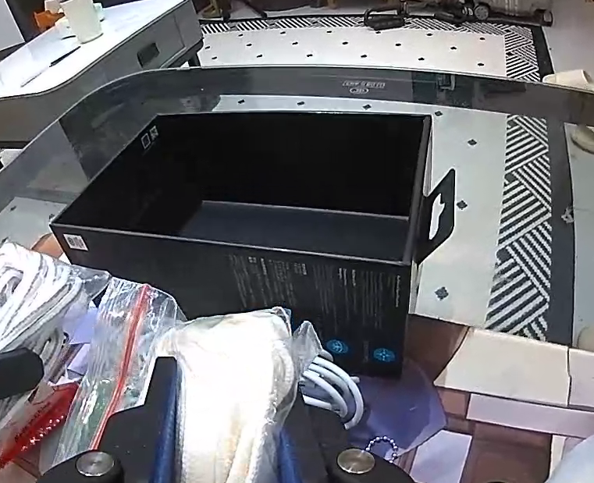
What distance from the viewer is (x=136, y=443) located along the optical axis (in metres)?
0.078

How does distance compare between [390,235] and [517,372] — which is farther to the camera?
[390,235]

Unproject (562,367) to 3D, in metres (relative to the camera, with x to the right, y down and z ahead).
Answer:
(0.132, 0.059, 0.204)

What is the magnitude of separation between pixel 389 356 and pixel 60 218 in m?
0.174

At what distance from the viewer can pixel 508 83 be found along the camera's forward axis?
1.362 ft

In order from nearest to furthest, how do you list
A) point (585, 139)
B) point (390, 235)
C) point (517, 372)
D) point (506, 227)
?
point (517, 372) → point (390, 235) → point (506, 227) → point (585, 139)

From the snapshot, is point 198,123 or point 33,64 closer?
point 198,123

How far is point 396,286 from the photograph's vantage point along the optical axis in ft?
0.580

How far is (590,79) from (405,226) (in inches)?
49.47

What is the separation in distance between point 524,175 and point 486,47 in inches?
28.65

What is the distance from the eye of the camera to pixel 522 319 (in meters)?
0.715

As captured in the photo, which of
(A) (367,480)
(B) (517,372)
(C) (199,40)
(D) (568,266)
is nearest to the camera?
(A) (367,480)

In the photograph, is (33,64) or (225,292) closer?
(225,292)

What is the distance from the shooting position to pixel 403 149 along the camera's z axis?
0.869ft

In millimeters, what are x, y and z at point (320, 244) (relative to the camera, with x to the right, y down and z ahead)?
(14, 2, 291)

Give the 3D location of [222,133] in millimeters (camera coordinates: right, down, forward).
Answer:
(-45, -68, 294)

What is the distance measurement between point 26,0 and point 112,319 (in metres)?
3.104

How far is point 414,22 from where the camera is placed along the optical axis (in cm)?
168.5

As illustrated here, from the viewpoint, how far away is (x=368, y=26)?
5.595ft

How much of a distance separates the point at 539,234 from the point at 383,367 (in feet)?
2.496

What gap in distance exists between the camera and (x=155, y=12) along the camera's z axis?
1.127 metres

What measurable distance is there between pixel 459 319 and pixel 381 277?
62.0 cm

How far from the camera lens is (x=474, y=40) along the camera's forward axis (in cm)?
150.1
